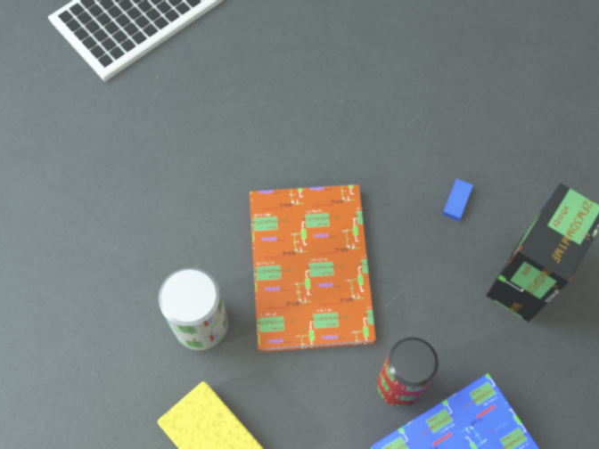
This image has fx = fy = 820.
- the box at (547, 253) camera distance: 866 mm
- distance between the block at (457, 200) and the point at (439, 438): 313 mm
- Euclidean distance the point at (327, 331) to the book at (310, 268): 83 mm
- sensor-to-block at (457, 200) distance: 1057 mm
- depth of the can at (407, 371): 851 mm
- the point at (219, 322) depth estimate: 940 mm
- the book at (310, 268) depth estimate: 1016 mm
